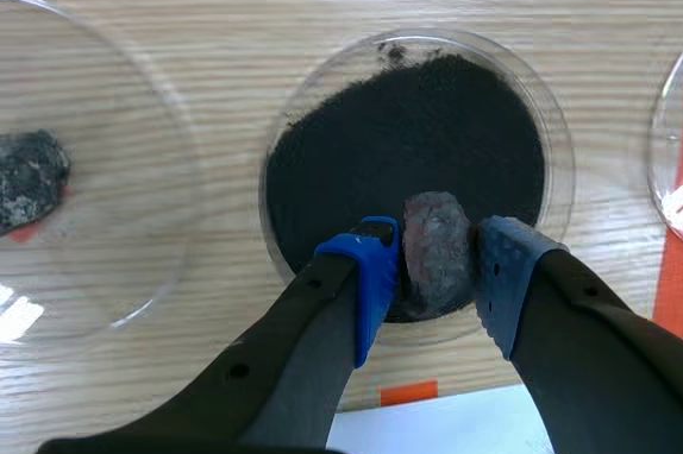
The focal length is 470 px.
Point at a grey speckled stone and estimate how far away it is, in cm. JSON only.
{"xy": [30, 176], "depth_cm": 10.8}
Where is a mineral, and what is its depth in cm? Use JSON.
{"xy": [437, 239], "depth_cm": 13.5}
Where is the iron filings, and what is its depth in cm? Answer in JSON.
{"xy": [405, 130], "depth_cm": 13.8}
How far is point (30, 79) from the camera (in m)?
0.117
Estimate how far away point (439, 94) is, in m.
0.137
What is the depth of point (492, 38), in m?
0.138
